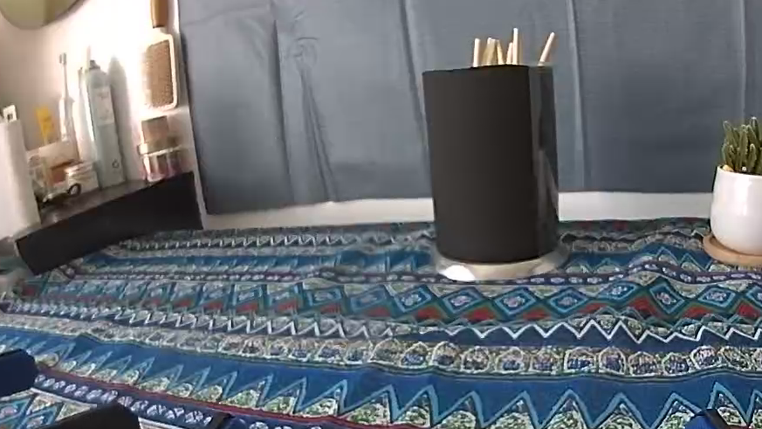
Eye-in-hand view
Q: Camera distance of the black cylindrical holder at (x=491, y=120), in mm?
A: 388 mm.
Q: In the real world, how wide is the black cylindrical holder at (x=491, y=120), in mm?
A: 101 mm.
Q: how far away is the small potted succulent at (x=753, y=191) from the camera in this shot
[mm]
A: 381 mm.
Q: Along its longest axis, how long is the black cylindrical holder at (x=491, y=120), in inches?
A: 6.0 in.
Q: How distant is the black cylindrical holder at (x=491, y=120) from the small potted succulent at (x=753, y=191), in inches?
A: 8.5 in.
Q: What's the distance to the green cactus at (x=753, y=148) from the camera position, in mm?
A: 390 mm.
